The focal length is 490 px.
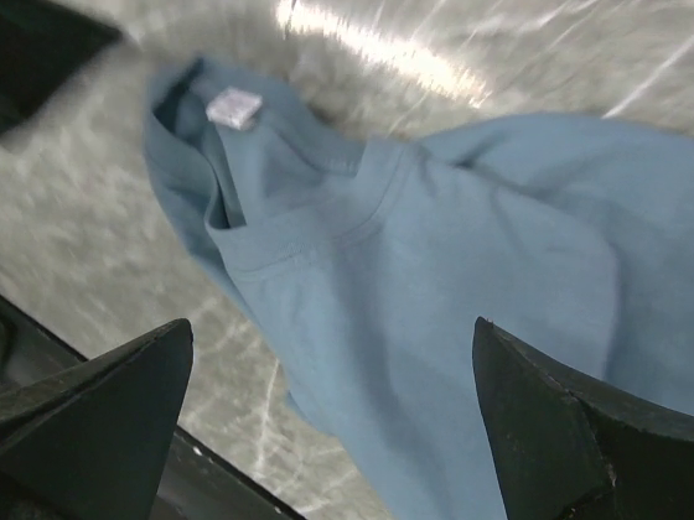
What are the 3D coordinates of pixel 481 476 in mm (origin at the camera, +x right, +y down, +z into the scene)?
(65, 104, 231)

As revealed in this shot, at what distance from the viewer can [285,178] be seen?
0.825 ft

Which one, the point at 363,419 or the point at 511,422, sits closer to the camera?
the point at 511,422

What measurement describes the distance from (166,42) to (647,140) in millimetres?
302

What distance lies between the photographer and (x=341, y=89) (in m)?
0.295

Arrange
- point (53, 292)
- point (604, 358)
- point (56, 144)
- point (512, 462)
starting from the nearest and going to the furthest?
point (512, 462) → point (604, 358) → point (56, 144) → point (53, 292)

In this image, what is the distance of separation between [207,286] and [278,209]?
13.7cm

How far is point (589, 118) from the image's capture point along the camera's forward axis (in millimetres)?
248

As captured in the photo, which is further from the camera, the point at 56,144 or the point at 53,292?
the point at 53,292

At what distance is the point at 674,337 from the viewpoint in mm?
249

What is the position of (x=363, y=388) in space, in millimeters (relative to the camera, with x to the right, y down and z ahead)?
(8, 64, 240)

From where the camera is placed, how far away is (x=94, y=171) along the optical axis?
37.8cm

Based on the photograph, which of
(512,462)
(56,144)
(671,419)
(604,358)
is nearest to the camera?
(671,419)

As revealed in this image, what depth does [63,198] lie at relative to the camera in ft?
1.298

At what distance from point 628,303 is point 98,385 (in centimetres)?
25.2

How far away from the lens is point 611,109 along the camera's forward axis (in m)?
0.245

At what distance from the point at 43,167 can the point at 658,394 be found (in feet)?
1.516

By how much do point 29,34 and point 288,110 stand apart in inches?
4.64

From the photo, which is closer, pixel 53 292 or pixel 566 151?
pixel 566 151

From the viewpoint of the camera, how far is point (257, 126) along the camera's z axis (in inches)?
9.74

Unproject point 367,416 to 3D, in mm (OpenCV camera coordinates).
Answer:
(10, 77, 239)

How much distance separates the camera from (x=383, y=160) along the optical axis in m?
0.262
